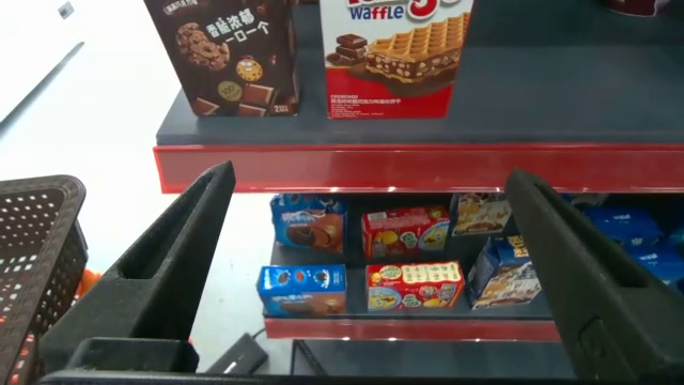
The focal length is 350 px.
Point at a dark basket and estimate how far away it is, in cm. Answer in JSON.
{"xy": [50, 191], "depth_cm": 33.9}
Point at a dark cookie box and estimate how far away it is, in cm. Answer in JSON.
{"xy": [227, 37], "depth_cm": 23.1}
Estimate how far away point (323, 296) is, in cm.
53.2
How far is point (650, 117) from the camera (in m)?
0.293
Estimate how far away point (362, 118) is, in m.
0.277
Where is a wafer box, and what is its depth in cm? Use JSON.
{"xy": [392, 39], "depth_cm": 22.2}
